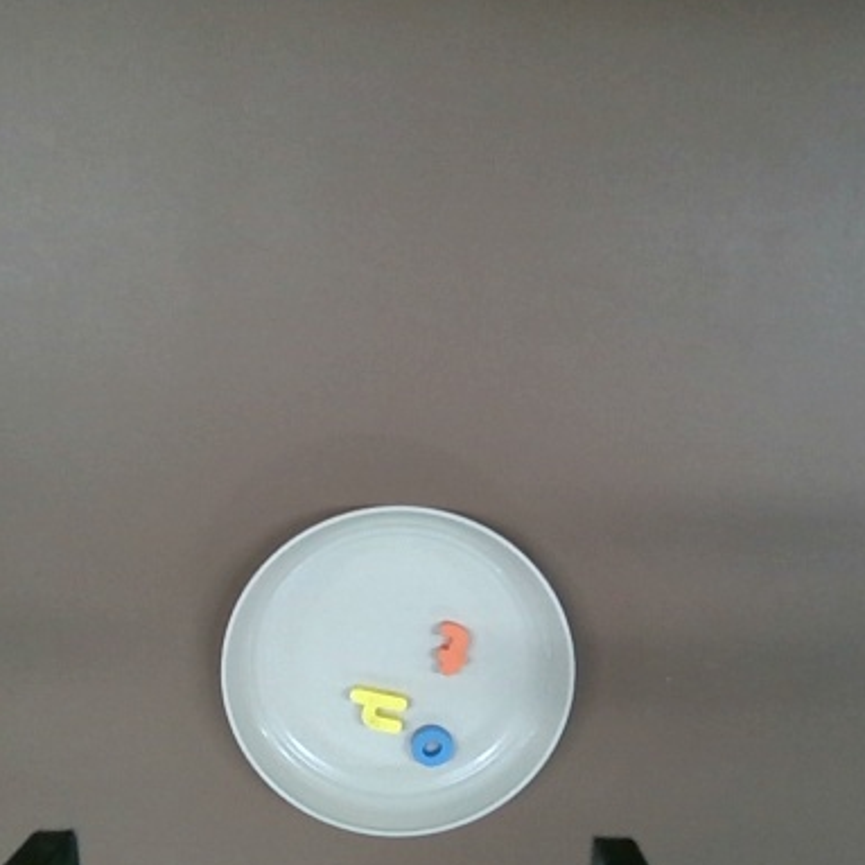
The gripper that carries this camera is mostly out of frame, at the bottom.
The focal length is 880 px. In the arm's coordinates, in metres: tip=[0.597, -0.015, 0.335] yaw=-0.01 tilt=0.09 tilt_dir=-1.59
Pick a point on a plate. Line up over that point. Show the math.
Plate: at (398, 665)
Spot straight below the gripper: (375, 527)
Error right in the image ≈ 0.012 m
Error up in the image ≈ -0.084 m
Image right, in the arm's axes = (cos(yaw), sin(yaw)) = (cos(-0.01), sin(-0.01)) = (1.000, -0.010)
Image up, in the arm's axes = (-sin(yaw), cos(yaw)) = (0.010, 1.000)
Move = error right · image right + error up · image up = 0.012 · (1.000, -0.010) + (-0.084) · (0.010, 1.000) = (0.011, -0.084) m
Goal = tip + move = (0.597, -0.015) + (0.011, -0.084) = (0.608, -0.099) m
Distance to move = √(0.011² + (-0.084)²) = 0.085 m
Lined up before moving (within 0.02 m)? 0.085 ≥ 0.02, so no
